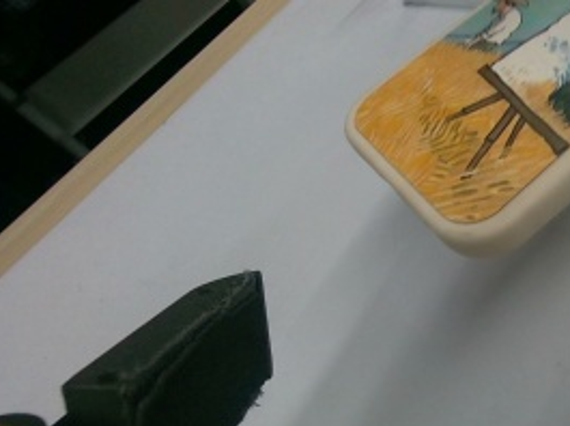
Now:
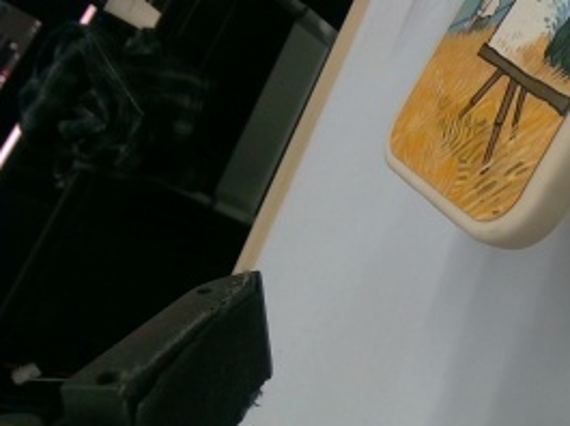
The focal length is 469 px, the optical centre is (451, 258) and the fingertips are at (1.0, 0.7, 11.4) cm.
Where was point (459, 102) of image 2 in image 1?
[448, 106]
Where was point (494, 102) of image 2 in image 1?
[489, 119]
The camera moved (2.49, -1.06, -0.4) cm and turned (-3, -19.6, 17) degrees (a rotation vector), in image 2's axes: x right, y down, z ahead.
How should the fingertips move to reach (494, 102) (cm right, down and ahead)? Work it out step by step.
Match in image 1: (489, 119)
Lens distortion: small
Corrected for the turn = (489, 119) rotated by (3, 19.6, -17) degrees = (609, 50)
Parallax in x = 609 - 494 = 115 px
Pixels from centre = 609 - 451 = 158 px
Depth = (focal length * move right - pixels from centre * move ahead) / parallax = (469 * 2.49 - 158 * (-0.4)) / 115 = (1167.81 - (-63.2)) / 115 = 1231.01 / 115 = 10.7 cm
Right of the camera = (x - centre x) * depth / focal length = (494 - 451) * 10.7 / 469 = 1.0 cm
Down from the camera = (y - centre y) * depth / focal length = (102 - 258) * 10.7 / 469 = -3.6 cm
From the fingertips = (right, down, depth) - fingertips = (1.0, -3.6, 10.7) - (1.0, 0.7, 11.4) = (0.0, -4.3, -0.7) cm
Would the fingertips close on that exact spot? no
